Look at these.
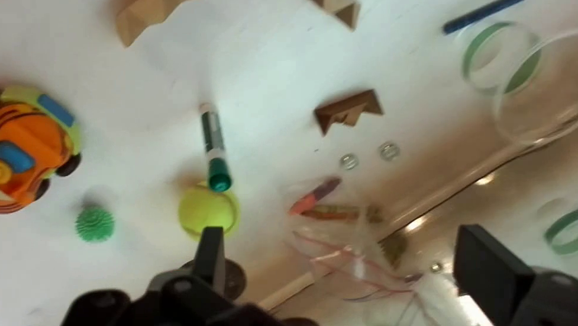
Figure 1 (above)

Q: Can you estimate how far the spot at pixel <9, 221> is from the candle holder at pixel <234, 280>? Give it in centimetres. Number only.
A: 26.0
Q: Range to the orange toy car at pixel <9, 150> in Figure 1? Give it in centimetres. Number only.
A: 33.3
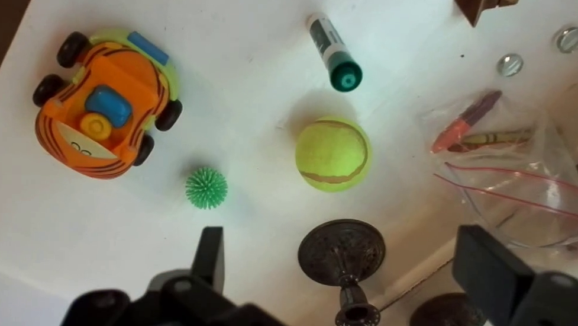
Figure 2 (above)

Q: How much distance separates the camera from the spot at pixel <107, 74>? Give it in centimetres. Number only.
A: 28.9
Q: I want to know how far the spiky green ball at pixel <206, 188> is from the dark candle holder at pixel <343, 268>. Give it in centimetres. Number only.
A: 16.6
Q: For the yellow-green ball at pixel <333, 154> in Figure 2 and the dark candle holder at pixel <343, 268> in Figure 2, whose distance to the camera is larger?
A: dark candle holder
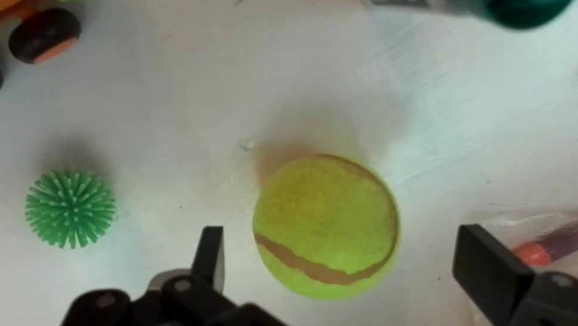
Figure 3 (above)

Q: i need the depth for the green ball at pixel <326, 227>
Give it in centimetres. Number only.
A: 15.8
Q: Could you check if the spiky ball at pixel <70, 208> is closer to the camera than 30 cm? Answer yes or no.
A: yes
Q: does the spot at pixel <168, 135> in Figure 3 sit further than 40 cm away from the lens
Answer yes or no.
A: no
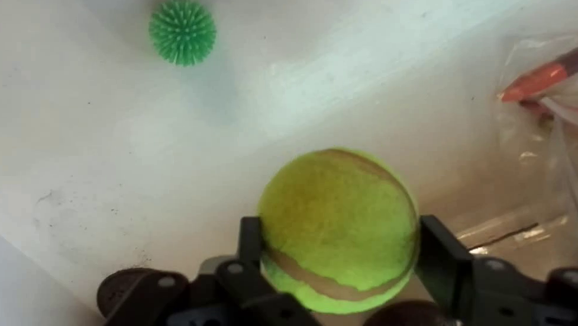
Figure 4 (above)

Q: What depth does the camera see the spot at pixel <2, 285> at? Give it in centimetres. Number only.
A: 32.4
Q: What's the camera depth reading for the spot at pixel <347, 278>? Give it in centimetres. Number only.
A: 13.7
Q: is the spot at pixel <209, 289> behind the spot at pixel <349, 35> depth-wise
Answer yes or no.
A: no
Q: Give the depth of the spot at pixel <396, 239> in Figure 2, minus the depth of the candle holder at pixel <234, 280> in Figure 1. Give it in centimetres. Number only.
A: -7.1
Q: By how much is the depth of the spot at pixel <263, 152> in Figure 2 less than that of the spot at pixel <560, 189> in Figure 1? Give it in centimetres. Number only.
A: 15.6
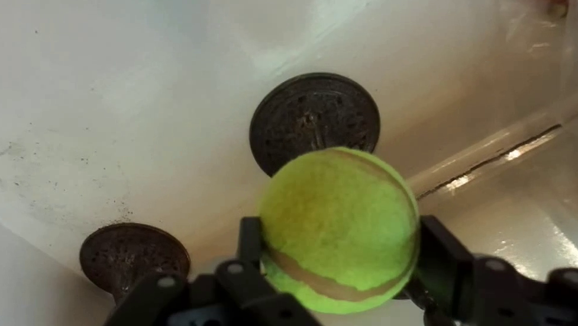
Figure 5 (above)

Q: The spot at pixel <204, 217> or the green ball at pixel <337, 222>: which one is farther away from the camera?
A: spot at pixel <204, 217>
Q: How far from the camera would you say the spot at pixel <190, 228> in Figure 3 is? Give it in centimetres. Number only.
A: 22.0
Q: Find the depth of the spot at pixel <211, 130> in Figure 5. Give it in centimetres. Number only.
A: 30.1
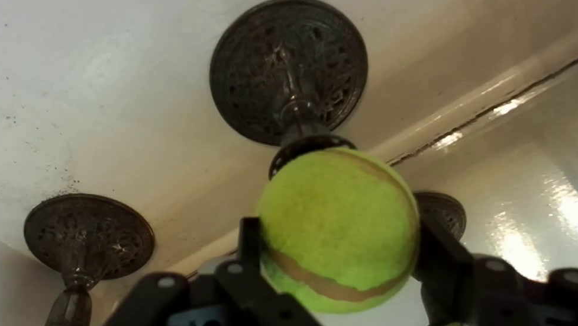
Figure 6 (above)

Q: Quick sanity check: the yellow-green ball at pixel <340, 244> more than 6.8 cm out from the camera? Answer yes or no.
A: yes
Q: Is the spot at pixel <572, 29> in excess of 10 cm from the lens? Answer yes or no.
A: yes
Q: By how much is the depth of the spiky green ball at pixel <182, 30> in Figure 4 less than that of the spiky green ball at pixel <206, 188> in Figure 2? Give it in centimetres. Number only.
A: 14.1
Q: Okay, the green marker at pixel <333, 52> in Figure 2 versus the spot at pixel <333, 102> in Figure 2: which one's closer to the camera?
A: green marker at pixel <333, 52> in Figure 2
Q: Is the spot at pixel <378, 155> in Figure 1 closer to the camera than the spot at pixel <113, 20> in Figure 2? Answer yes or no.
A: no
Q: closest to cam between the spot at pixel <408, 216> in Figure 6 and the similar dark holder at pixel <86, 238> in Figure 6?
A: spot at pixel <408, 216> in Figure 6
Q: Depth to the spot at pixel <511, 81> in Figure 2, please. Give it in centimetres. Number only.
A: 37.8
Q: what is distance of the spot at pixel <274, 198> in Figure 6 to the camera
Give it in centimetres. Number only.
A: 15.9
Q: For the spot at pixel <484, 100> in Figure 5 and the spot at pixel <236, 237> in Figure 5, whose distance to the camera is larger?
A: spot at pixel <236, 237> in Figure 5
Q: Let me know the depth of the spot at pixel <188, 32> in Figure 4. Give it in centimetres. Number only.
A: 24.1
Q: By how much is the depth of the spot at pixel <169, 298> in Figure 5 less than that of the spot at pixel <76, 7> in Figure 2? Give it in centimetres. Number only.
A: 21.4
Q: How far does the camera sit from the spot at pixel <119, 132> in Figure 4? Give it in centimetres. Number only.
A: 30.1
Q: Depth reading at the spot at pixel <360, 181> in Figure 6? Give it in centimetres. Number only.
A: 15.6
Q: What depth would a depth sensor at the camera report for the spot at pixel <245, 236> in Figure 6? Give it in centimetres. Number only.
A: 14.4
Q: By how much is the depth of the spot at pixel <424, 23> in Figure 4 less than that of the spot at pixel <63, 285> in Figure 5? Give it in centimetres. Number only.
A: 8.2
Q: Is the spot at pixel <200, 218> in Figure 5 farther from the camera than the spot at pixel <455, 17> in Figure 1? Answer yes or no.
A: no
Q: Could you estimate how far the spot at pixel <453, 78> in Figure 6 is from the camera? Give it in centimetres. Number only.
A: 27.3
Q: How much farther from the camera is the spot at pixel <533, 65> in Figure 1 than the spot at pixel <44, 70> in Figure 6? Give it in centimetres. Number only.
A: 22.0
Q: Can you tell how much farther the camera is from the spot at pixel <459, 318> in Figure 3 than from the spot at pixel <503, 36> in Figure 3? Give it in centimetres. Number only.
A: 5.4
